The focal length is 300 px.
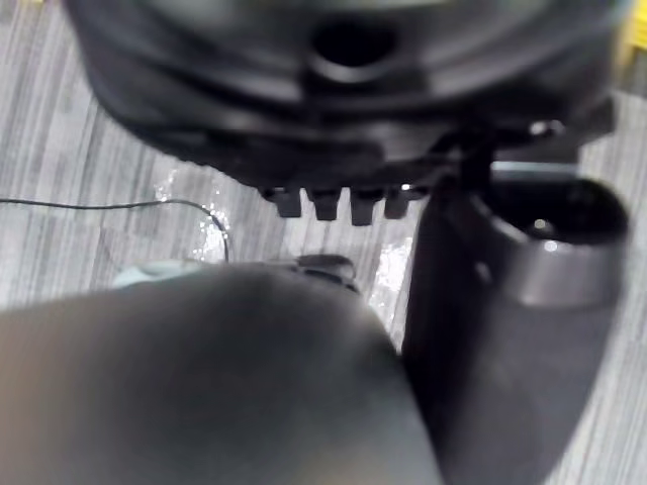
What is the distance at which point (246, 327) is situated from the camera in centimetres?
5.8

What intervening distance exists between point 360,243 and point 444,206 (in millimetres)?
570

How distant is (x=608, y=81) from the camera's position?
0.136 feet

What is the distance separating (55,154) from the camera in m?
0.703

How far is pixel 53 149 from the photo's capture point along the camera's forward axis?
703 millimetres

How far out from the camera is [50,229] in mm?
724

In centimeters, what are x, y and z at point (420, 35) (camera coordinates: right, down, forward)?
(1.0, -2.6, 3.5)

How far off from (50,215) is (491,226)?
985 mm

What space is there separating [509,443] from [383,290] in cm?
58.9

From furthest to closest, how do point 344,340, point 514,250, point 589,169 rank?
point 589,169 > point 344,340 > point 514,250

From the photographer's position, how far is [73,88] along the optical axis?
26.79 inches

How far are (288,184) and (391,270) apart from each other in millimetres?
573

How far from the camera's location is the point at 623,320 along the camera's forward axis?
63.7 centimetres

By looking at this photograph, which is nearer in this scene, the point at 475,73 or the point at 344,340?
the point at 475,73

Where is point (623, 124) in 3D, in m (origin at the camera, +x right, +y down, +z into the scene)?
(0.580, -0.275, 0.601)

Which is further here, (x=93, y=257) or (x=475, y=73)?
(x=93, y=257)

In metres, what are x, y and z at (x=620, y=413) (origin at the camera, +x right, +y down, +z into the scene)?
(0.628, 0.340, 0.659)

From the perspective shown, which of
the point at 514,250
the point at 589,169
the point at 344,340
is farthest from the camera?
the point at 589,169

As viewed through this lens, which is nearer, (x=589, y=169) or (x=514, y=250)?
(x=514, y=250)

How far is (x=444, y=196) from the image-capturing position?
51 millimetres

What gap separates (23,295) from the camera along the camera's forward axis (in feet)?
2.483

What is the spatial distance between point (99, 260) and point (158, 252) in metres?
0.154
